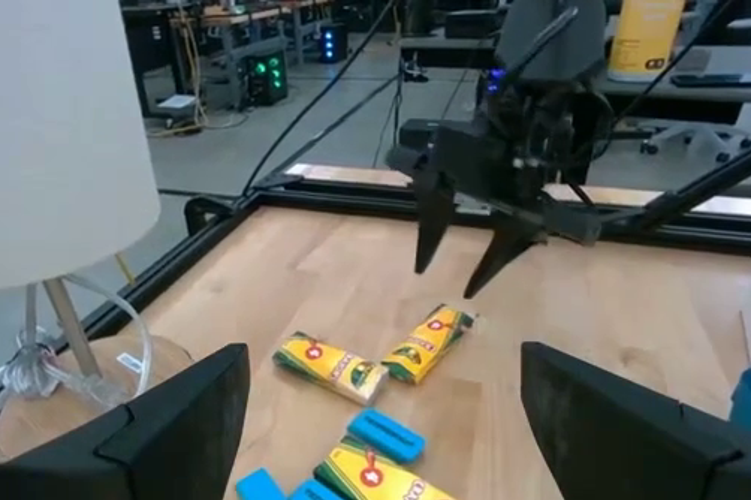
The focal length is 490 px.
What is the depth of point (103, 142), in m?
0.244
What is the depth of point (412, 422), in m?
0.367
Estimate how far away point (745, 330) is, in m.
0.427
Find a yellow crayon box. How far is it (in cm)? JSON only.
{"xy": [416, 354], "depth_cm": 40.6}
